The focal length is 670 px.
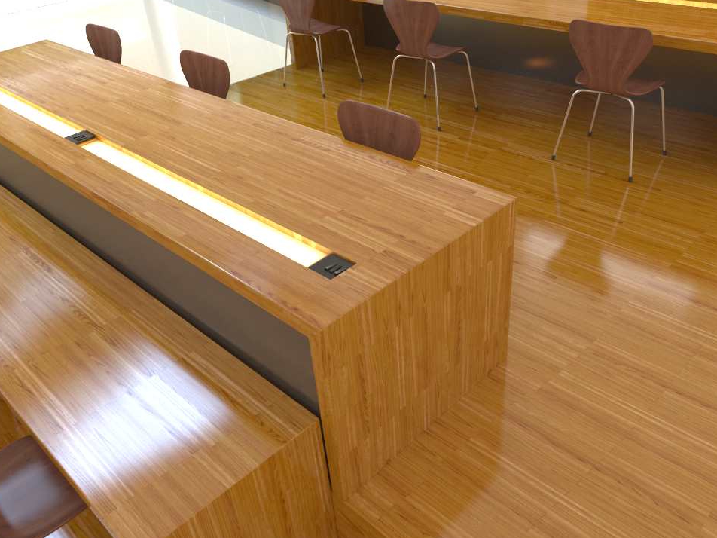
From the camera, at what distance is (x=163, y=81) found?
3017 millimetres

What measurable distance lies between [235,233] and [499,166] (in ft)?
6.29

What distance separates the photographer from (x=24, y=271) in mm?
2360

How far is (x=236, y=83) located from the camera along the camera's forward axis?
4.81m

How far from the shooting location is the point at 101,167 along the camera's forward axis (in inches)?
90.0

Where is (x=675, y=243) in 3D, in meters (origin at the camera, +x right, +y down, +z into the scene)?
(1.28, -0.10, 2.71)

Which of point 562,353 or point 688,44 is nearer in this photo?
point 562,353

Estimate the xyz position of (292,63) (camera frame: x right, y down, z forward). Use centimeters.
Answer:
(-49, -152, 496)

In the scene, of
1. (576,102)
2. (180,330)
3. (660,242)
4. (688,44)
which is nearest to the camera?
(180,330)

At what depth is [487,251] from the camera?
6.17ft

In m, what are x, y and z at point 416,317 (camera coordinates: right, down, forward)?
(0.15, 0.13, 1.74)

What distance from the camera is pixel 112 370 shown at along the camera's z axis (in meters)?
1.89

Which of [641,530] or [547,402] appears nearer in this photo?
[641,530]

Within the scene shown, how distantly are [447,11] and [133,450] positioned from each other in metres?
3.04

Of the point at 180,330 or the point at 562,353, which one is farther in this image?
the point at 562,353

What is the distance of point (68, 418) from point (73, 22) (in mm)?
3017

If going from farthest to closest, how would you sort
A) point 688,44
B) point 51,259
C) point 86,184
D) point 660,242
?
1. point 688,44
2. point 660,242
3. point 51,259
4. point 86,184

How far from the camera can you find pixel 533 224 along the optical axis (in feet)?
9.55

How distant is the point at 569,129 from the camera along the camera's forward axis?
12.1ft

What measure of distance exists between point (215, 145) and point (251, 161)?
0.70 ft

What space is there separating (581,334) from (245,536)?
1.31m

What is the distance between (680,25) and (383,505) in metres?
2.60

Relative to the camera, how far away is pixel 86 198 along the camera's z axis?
2.26 meters
